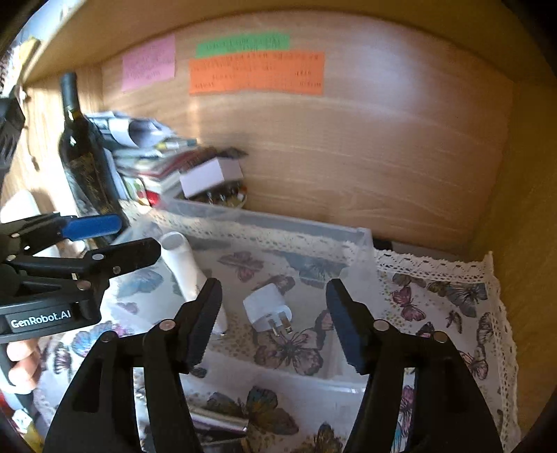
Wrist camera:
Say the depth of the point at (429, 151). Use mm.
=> 230 mm
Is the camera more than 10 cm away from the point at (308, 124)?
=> yep
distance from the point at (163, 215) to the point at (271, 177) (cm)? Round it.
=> 17 cm
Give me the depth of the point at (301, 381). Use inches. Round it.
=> 4 in
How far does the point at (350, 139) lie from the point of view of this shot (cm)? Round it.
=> 26 cm
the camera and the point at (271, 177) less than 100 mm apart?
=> nope
